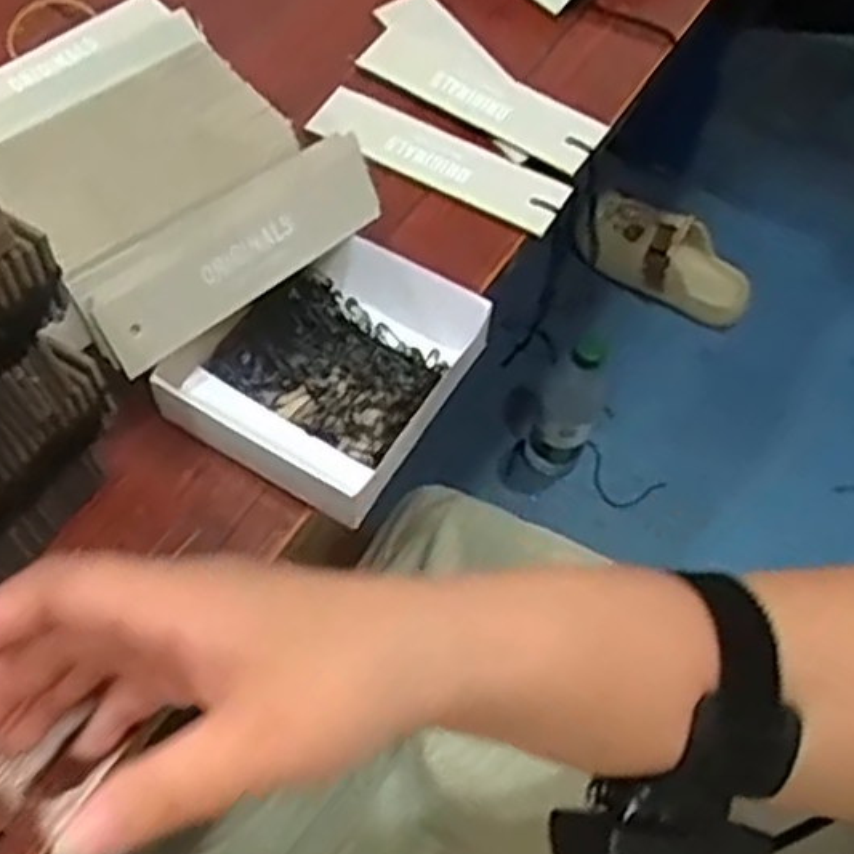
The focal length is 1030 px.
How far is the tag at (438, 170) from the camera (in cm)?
48.5
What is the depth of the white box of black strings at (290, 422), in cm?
41.4
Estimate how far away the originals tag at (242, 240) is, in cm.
40.2
